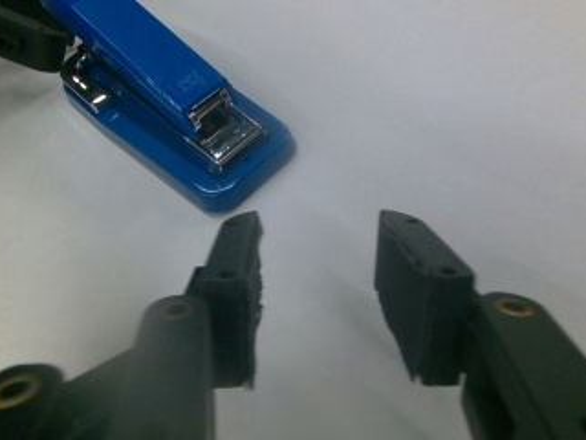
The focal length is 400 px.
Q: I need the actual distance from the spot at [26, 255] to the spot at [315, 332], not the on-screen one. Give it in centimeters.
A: roughly 12.3 centimeters
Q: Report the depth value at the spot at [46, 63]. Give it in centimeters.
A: 19.0 centimeters from the camera.
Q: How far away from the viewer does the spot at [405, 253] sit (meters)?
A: Roughly 0.083 meters from the viewpoint.
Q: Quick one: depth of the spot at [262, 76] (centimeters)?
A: I'd estimate 20.1 centimeters.
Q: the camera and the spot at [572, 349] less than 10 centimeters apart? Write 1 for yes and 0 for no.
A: 1
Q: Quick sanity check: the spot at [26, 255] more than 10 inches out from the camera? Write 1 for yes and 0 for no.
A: 0
